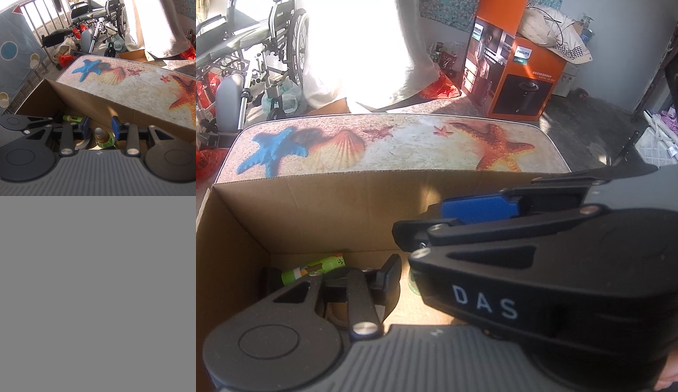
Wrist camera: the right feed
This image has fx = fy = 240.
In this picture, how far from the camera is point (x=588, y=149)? 143.5 cm.
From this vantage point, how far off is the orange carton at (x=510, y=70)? 108.1 cm.
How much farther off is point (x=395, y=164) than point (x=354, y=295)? 23.9 cm.
